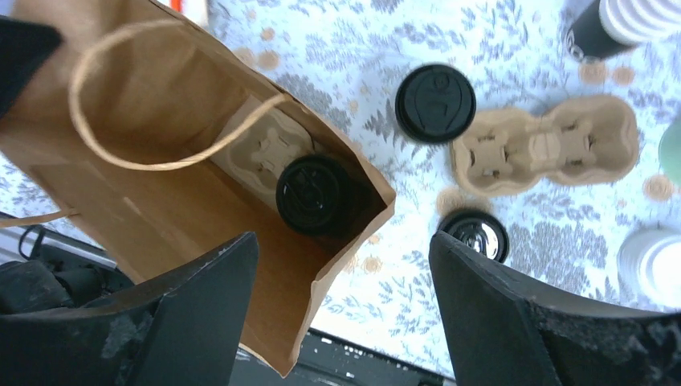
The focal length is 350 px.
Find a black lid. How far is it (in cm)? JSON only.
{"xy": [436, 96], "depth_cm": 37.0}
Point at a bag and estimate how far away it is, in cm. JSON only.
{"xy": [128, 102], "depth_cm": 30.0}
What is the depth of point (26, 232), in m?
0.518
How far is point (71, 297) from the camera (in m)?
0.455
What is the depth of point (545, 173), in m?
0.420
